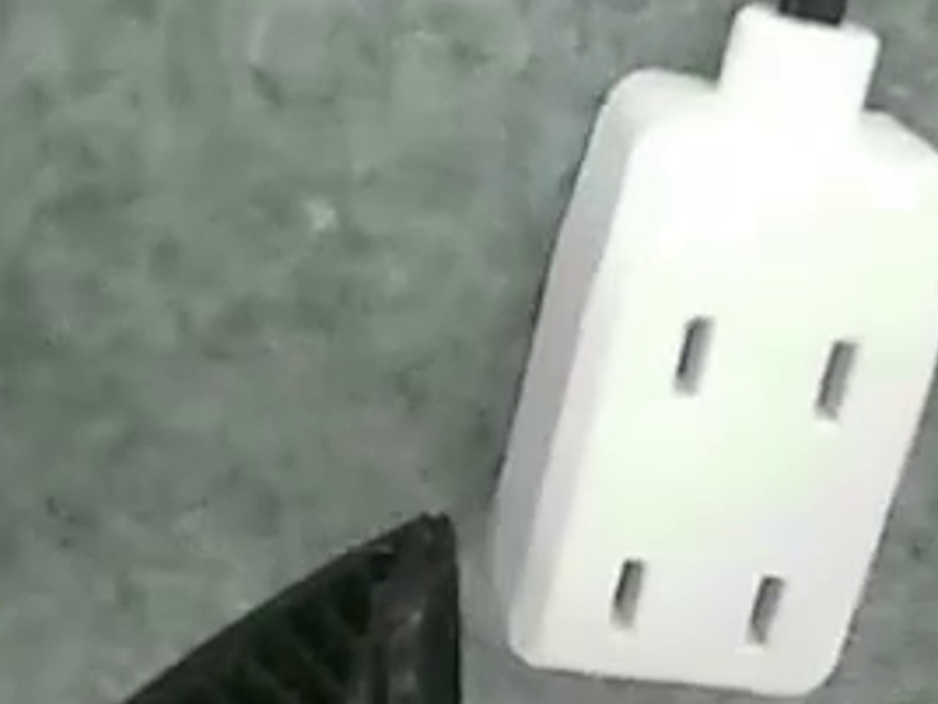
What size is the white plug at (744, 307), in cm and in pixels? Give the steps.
Actual size ≈ 5.8 cm
Edges: (657, 682), (812, 21)
Apparent size = sqrt((812 - 657)^2 + (682 - 21)^2) = 679 px
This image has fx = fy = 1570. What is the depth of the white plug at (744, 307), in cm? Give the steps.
Distance = focal length * actual size / apparent size = 1570 * 5.8 / 679 = 13.4 cm
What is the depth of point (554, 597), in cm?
13.4
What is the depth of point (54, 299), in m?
0.136
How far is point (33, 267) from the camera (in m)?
0.134
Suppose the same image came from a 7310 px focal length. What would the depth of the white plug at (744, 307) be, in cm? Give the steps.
Distance = focal length * actual size / apparent size = 7310 * 5.8 / 679 = 62.4 cm
